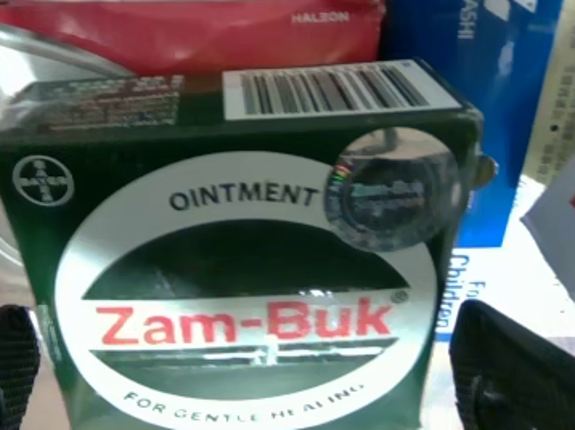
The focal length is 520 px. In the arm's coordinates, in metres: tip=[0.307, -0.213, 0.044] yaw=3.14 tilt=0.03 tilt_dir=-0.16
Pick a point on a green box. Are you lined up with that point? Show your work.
Green box: pixel (235, 201)
Spot straight below the gripper: (224, 329)
Gap right in the picture ≈ 0.002 m
Gap up in the picture ≈ 0.036 m
Picture right, in the arm's axes = (cos(yaw), sin(yaw)) = (cos(3.14), sin(3.14)) = (-1.000, 0.002)
Picture up, in the arm's axes = (-sin(yaw), cos(yaw)) = (-0.002, -1.000)
Move = gap right × picture right + gap up × picture up = 0.002 × (-1.000, 0.002) + 0.036 × (-0.002, -1.000) = (-0.002, -0.036) m
Goal = tip + move = (0.307, -0.213) + (-0.002, -0.036) = (0.305, -0.249) m
Length of the move = √((-0.002)² + (-0.036)²) = 0.036 m
Lined up (within 0.02 m)? 0.036 ≥ 0.02, so no
